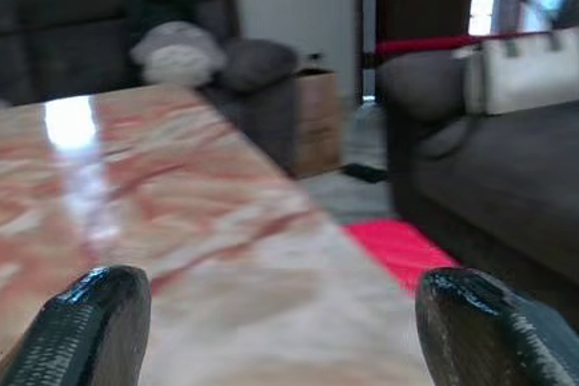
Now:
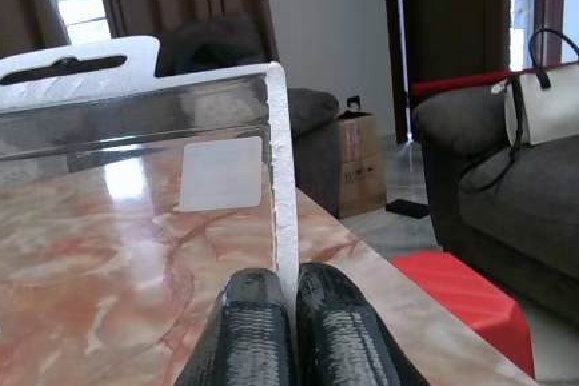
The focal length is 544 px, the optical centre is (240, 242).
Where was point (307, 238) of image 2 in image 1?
[255, 203]
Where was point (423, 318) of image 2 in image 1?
[392, 314]
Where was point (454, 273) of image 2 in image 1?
[409, 244]
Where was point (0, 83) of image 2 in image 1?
out of view
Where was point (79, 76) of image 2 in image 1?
out of view
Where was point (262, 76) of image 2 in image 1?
moved
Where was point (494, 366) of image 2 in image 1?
out of view
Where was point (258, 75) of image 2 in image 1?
moved
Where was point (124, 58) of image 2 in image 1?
moved
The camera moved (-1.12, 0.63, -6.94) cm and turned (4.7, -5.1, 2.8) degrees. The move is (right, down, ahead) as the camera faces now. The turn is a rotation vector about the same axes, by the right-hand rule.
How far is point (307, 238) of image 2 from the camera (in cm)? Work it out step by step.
Match in image 1: (255, 203)
Lens distortion: small
Corrected for the turn = (255, 203) rotated by (-4.7, 5.1, -2.8) degrees = (303, 246)
Shift in y = 246 - 238 = 8 px, too small to triangulate
Depth by eye: about 45.7 cm
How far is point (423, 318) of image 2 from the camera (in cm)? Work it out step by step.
Match in image 1: (392, 314)
Lens distortion: small
Corrected for the turn = (392, 314) rotated by (-4.7, 5.1, -2.8) degrees = (453, 354)
Shift in y = 354 - 318 = 36 px
Pixels from centre = 354 - 242 = 112 px
Depth = (focal length * move down - pixels from centre * move ahead) / shift = (544 * 0.63 - 112 * (-6.94)) / 36 = (342.72 - (-777.28)) / 36 = 1120 / 36 = 31.1 cm
